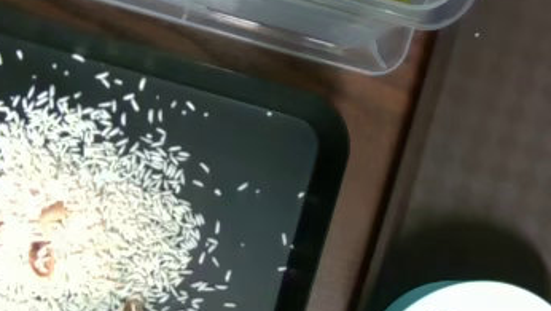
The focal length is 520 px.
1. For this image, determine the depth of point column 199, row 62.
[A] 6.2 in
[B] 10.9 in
[B]
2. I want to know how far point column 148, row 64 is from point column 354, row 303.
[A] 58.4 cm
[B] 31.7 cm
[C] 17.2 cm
[C]
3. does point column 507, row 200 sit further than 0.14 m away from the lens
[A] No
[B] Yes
[B]
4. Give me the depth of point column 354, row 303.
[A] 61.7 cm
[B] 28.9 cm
[B]
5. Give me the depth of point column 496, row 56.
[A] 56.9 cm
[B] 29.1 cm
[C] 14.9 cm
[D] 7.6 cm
[B]
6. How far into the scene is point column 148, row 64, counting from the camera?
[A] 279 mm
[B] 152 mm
[A]
